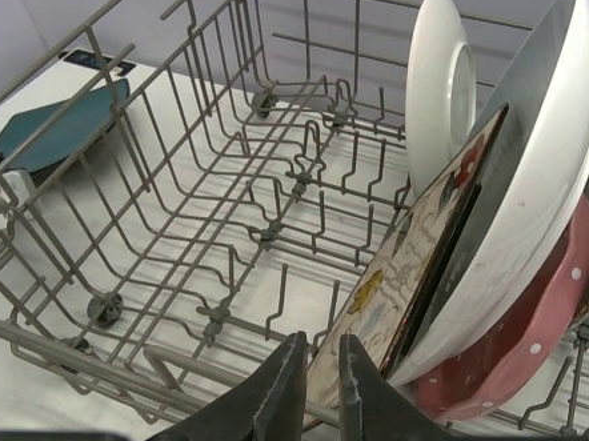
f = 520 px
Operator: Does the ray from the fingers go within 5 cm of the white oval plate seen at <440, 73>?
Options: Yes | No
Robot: No
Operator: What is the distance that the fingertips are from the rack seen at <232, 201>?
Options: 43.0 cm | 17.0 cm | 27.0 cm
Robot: 43.0 cm
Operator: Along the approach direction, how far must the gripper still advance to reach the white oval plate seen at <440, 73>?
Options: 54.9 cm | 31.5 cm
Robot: 31.5 cm
